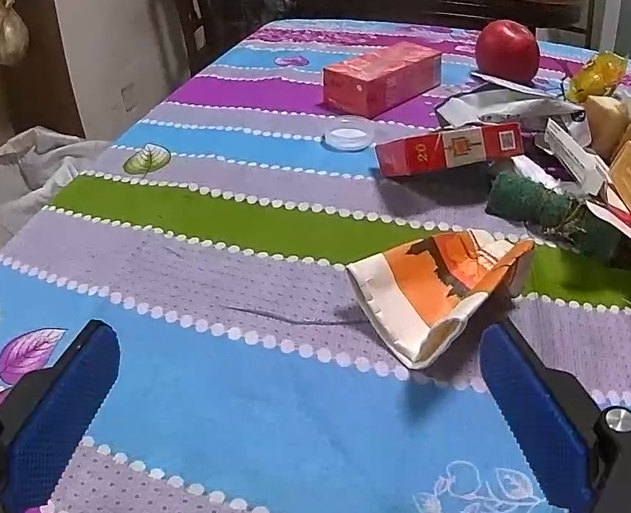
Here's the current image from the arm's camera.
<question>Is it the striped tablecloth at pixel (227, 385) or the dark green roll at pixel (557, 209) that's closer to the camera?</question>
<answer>The striped tablecloth.</answer>
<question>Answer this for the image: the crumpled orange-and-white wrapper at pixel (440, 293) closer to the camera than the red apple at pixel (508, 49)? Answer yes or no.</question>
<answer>Yes.</answer>
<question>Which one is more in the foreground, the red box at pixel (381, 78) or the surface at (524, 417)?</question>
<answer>The surface at (524, 417).</answer>
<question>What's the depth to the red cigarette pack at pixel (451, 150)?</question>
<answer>26.8cm.</answer>
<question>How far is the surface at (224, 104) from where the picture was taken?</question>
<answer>41.1cm.</answer>
